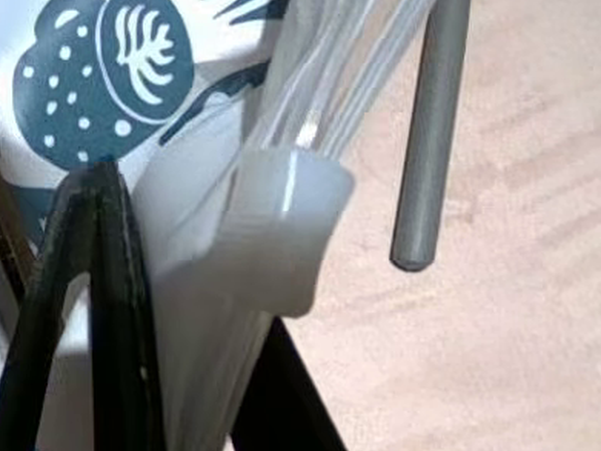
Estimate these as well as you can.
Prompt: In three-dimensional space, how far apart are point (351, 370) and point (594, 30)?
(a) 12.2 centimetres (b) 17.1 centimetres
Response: (a) 12.2 centimetres

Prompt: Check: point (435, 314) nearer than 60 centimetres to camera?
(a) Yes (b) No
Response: (a) Yes

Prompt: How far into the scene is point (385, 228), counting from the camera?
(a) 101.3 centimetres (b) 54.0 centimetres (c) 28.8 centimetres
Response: (c) 28.8 centimetres

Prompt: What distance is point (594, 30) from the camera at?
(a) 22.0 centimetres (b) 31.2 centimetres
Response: (b) 31.2 centimetres

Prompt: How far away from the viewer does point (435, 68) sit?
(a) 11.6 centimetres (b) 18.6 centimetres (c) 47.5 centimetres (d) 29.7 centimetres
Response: (d) 29.7 centimetres

